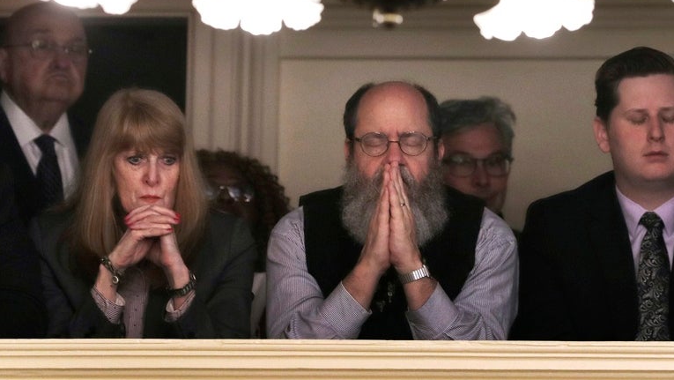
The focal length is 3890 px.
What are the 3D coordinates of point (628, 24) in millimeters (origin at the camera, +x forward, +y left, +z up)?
(14550, -1089, 618)

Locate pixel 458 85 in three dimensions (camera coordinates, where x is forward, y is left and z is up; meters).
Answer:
(14.62, -0.46, 0.39)

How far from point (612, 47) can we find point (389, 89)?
3.64 m

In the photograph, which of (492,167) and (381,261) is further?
(492,167)

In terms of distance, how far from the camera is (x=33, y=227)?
11008 millimetres

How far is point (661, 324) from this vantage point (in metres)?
10.6

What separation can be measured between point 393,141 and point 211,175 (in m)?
1.75

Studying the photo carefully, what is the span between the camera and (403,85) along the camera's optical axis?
11111 millimetres

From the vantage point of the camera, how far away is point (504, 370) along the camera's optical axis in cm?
882

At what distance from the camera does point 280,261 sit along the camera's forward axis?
1078 cm

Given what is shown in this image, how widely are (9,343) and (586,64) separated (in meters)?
5.99

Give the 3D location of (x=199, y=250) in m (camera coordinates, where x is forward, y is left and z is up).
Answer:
(10.72, 0.38, -0.17)

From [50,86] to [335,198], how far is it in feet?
7.45

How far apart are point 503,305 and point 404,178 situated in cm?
46

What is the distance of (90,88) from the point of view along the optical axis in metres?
14.7

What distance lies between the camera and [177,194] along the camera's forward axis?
1082 cm

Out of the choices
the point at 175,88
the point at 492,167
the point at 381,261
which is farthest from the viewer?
the point at 175,88

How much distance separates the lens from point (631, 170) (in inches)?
436

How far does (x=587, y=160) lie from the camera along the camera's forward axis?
1448cm

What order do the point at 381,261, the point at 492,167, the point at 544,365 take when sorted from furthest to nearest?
1. the point at 492,167
2. the point at 381,261
3. the point at 544,365

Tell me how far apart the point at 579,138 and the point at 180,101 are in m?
1.53

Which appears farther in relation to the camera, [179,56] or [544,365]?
[179,56]

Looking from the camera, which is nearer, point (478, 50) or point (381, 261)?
point (381, 261)
